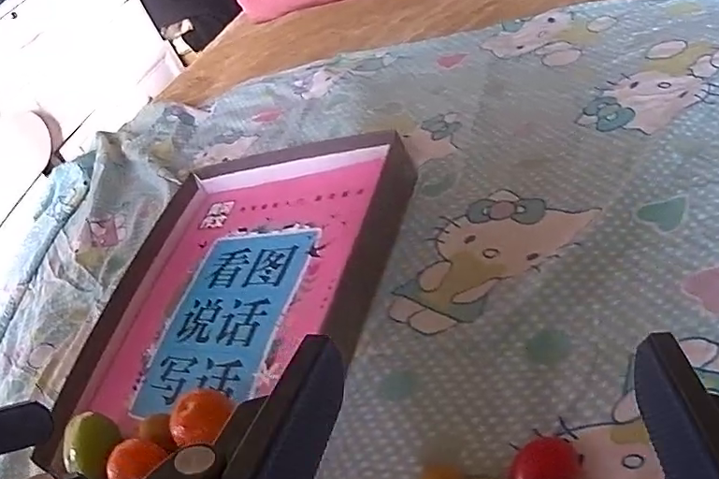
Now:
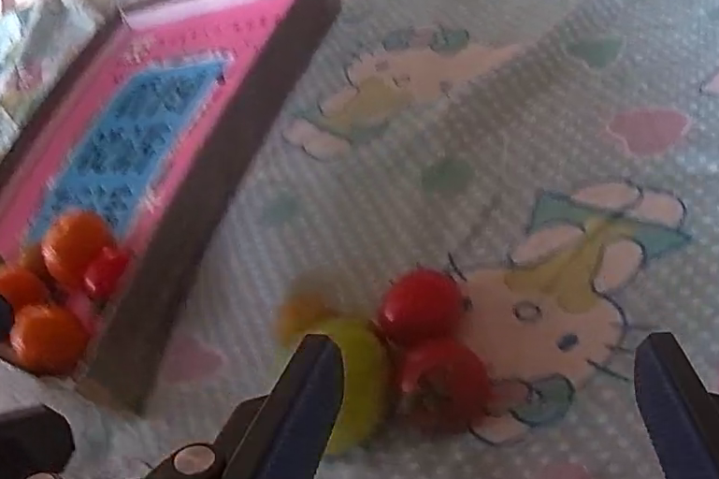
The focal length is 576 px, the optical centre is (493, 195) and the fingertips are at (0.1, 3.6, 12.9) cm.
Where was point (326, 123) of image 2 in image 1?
[427, 299]
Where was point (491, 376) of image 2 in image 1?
out of view
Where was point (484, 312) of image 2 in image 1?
[597, 466]
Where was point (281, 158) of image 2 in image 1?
[390, 334]
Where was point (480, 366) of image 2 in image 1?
out of view
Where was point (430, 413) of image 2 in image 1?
out of view
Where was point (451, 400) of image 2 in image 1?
out of view
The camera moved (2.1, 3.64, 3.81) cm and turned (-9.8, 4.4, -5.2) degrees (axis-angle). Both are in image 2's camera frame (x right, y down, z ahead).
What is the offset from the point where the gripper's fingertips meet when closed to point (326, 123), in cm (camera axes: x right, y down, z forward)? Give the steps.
Same point in image 1: (427, 299)
Lens distortion: too large to triangulate
Depth by eye ≈ 28.9 cm
Right of the camera ≈ -8.7 cm
Down from the camera ≈ -3.8 cm
Offset = (right, down, depth) - fingertips = (-8.7, -3.8, 28.9) - (0.1, 3.6, 12.9) = (-8.8, -7.4, 16.0) cm
Between the fingers? no
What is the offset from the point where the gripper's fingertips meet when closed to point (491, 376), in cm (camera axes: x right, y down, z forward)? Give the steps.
Same point in image 1: out of view, so can't triangulate
Depth by eye ≈ 19.0 cm
Right of the camera ≈ -0.1 cm
Down from the camera ≈ 6.2 cm
Offset = (right, down, depth) - fingertips = (-0.1, 6.2, 19.0) - (0.1, 3.6, 12.9) = (-0.2, 2.6, 6.1) cm
Between the fingers? no
